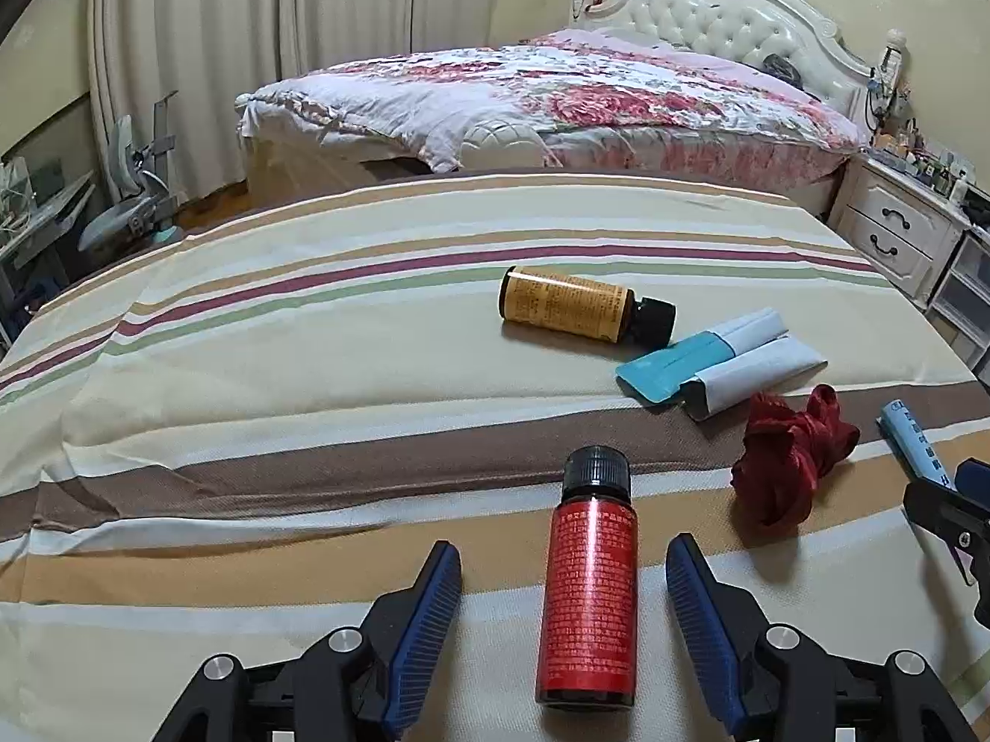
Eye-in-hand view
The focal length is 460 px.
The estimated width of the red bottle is two centimetres.
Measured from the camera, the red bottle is ten centimetres away.
